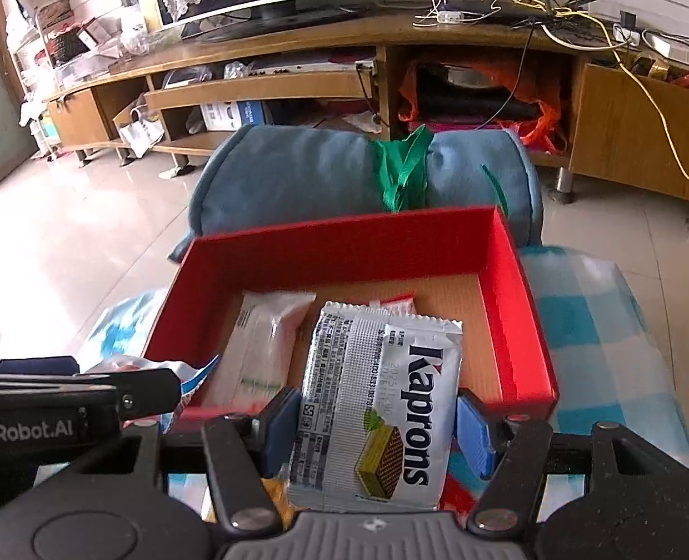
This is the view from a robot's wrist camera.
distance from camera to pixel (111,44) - 1.08 m
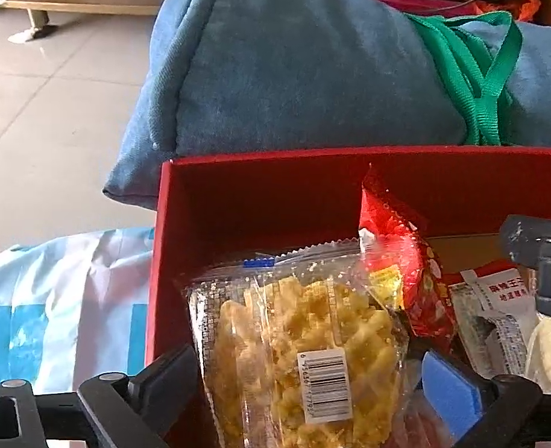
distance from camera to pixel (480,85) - 0.27 m
